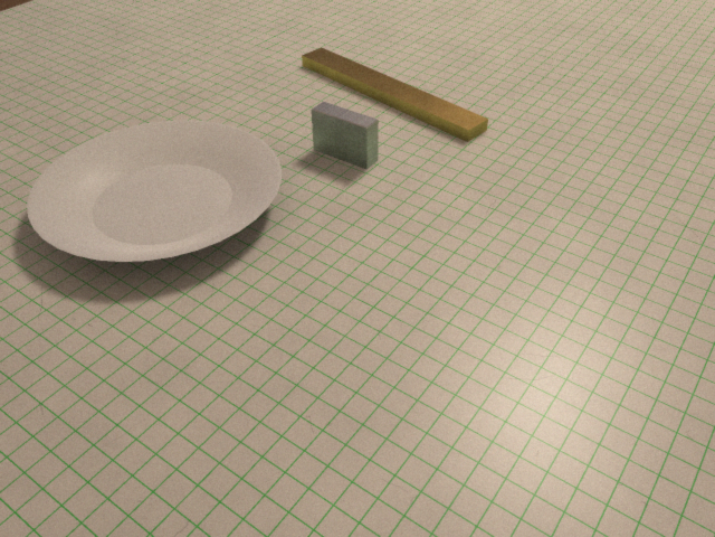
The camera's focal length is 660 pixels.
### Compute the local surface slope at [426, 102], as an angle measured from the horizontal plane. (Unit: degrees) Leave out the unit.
0

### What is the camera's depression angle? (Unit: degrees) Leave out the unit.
41

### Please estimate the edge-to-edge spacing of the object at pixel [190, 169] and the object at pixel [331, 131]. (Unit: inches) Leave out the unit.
1.9

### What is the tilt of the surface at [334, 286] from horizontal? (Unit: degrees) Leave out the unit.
0

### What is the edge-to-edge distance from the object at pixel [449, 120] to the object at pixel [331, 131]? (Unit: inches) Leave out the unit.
3.2

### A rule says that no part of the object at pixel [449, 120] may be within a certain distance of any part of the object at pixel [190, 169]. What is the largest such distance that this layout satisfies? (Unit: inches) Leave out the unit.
6.2

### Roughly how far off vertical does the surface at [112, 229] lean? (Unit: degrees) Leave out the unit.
90

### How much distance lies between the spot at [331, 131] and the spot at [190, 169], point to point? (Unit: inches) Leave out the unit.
5.1

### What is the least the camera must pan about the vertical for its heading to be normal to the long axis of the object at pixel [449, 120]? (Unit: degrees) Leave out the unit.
45

